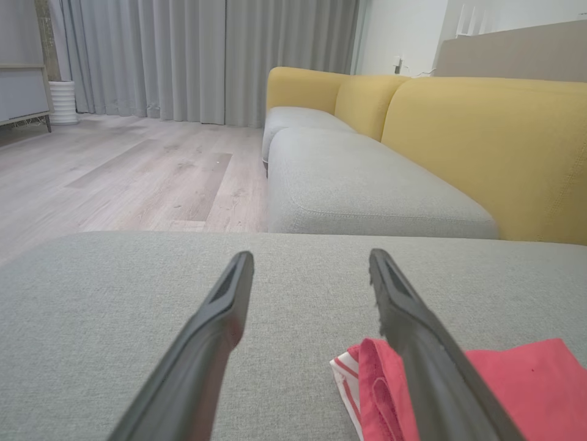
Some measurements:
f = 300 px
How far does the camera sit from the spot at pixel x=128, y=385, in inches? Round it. Approximately 9 in.
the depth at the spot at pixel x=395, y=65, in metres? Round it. Approximately 2.29 m.
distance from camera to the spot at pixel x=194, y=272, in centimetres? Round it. Approximately 35 cm.
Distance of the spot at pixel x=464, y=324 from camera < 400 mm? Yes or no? Yes.
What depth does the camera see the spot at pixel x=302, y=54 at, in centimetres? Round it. Approximately 350 cm.
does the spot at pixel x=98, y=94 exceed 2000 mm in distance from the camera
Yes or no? Yes.
